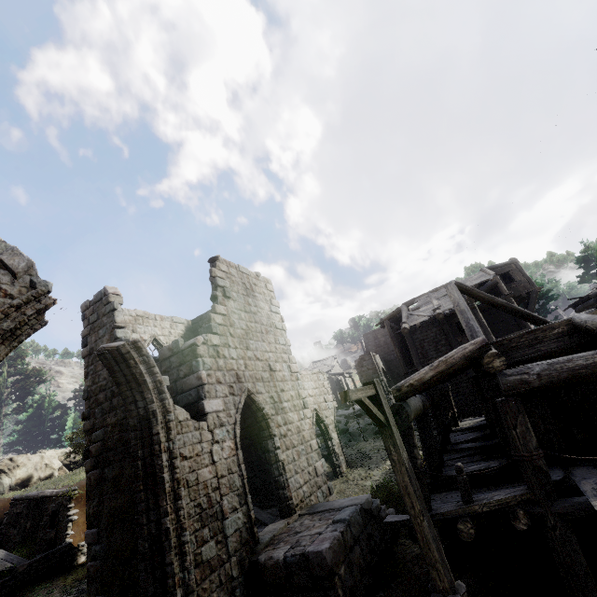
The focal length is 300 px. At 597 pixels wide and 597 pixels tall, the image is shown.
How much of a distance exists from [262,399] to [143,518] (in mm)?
5073

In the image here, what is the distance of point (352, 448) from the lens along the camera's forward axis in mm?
19469

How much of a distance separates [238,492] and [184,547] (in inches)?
82.3

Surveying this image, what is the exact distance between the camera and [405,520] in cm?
648

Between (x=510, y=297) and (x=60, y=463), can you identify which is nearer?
(x=510, y=297)

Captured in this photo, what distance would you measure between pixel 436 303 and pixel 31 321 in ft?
76.5

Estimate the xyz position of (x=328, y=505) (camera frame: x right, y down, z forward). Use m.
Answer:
(0.97, 6.62, 9.56)

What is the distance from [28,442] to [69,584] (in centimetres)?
4775

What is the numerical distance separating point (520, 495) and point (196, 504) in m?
6.79

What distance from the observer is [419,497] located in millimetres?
5488

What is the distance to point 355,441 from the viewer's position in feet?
67.7

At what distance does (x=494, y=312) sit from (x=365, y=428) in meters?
13.9

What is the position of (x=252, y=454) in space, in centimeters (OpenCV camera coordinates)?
(-212, 716, 1368)

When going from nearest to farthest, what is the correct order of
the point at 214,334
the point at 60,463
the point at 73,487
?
the point at 214,334, the point at 73,487, the point at 60,463

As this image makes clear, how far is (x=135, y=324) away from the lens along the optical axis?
1419 centimetres

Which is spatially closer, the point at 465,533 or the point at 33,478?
the point at 465,533

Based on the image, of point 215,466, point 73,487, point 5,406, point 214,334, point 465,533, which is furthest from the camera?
point 5,406

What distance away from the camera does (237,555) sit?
23.8 feet

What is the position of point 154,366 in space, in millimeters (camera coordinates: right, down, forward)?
(-3546, 1664, 7344)

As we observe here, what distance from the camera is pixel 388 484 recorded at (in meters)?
12.2

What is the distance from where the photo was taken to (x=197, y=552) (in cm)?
654

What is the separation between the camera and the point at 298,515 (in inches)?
375

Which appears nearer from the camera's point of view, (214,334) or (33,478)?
(214,334)
